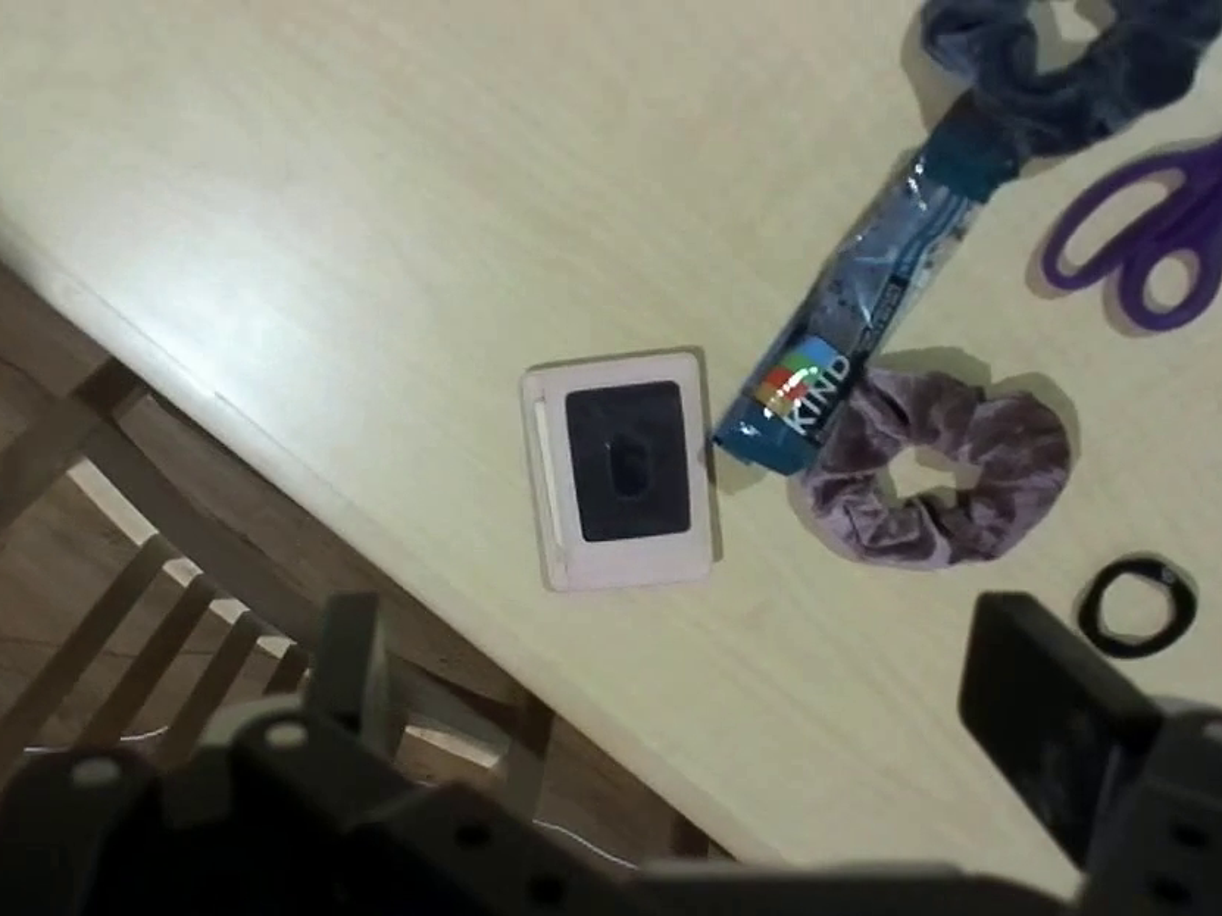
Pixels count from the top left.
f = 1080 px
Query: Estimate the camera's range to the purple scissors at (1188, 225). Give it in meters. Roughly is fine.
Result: Roughly 0.43 meters from the viewpoint.
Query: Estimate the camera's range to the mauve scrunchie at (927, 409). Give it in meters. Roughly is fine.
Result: Roughly 0.46 meters from the viewpoint.
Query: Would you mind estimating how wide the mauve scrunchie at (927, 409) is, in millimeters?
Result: Roughly 104 millimeters.
